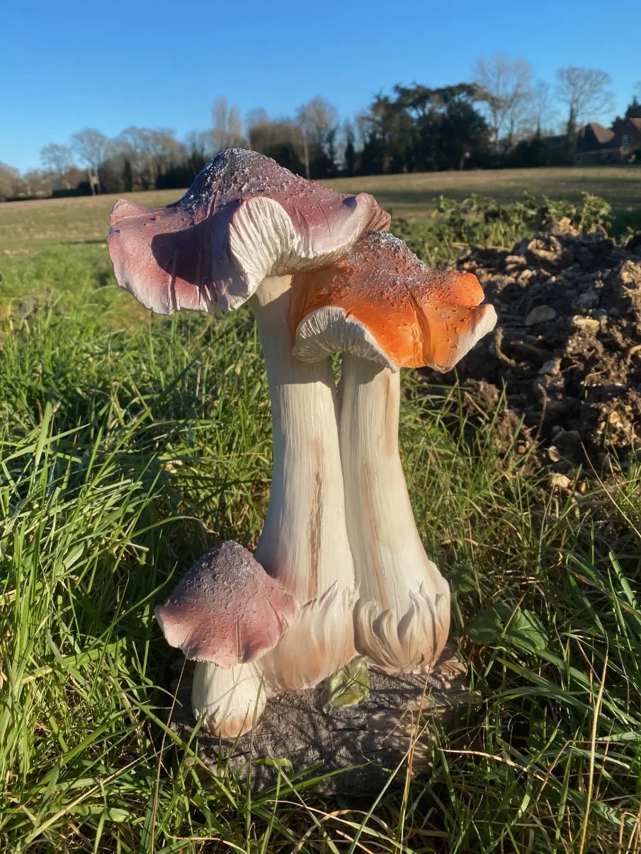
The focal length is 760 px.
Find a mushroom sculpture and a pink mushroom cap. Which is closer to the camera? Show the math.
Mushroom sculpture: at (314, 428), depth ≈ 65.9 cm
Pink mushroom cap: at (231, 233), depth ≈ 51.2 cm
Compare the depths: 51.2 < 65.9
Closer to the camera: pink mushroom cap
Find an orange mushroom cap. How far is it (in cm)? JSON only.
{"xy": [388, 308], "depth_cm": 57.7}
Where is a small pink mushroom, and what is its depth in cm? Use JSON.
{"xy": [226, 608], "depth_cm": 62.3}
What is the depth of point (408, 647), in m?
0.705
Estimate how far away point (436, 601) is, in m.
0.714
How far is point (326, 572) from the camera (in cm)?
68.5
